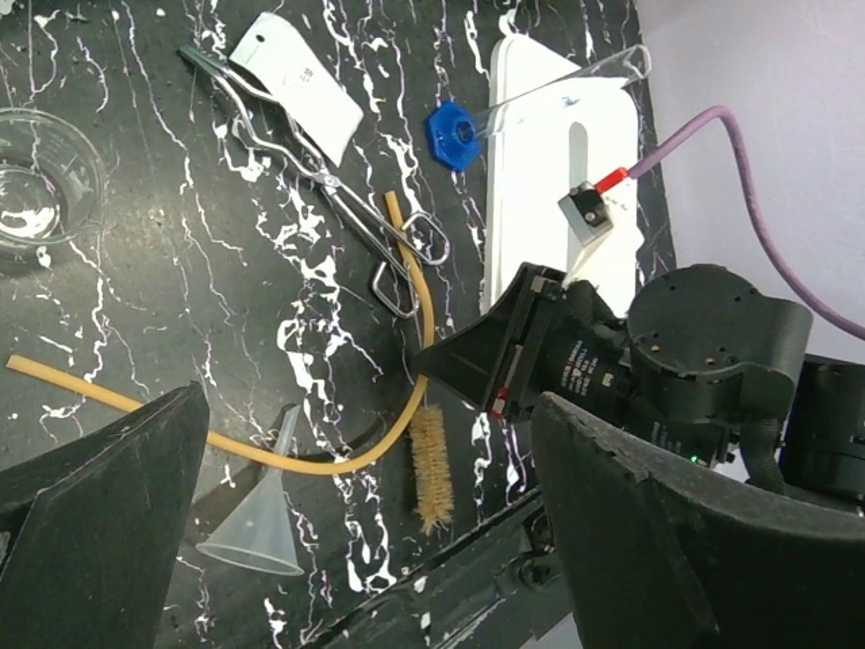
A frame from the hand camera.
A gripper closing on the blue cap needs an opening of about 0.051m.
The z-distance from the camera to the small tube @ x=625, y=68 is 0.347m.
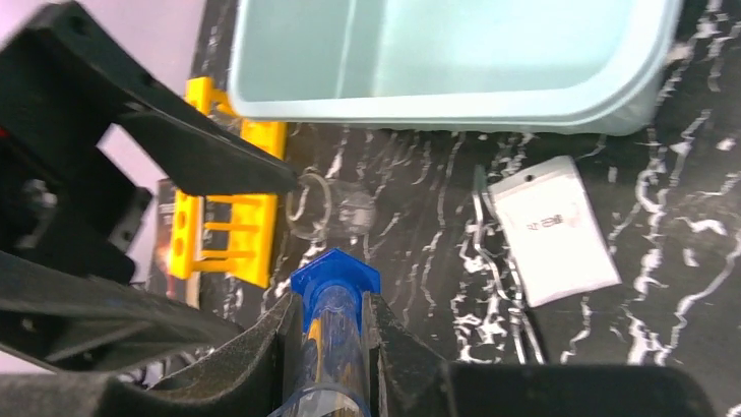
The z-distance from the camera to the teal bin is 0.362m.
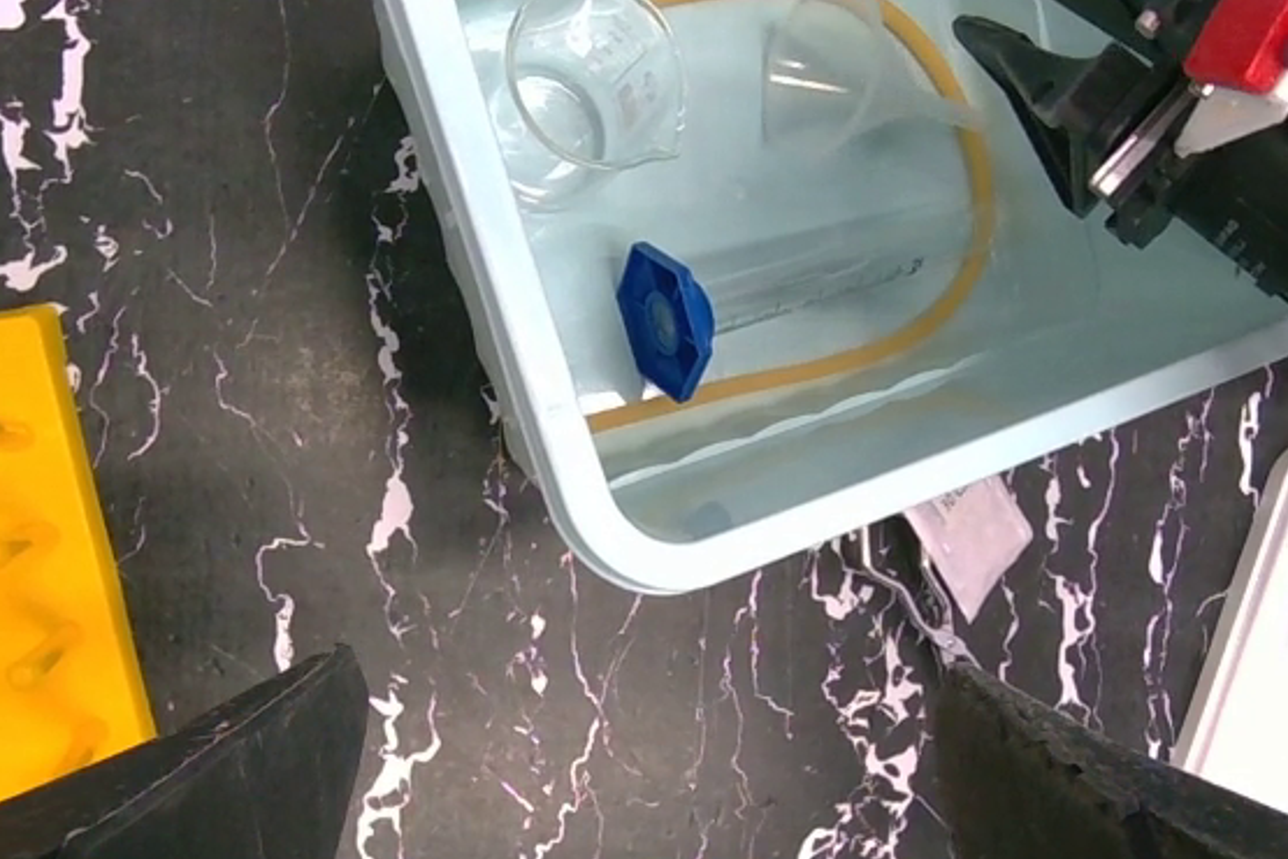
The z-distance from the camera to the small white packet is 0.442m.
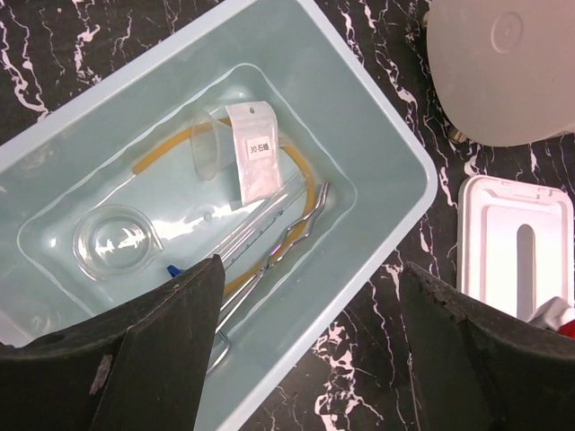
The z-distance from the camera to the teal bin is 0.345m.
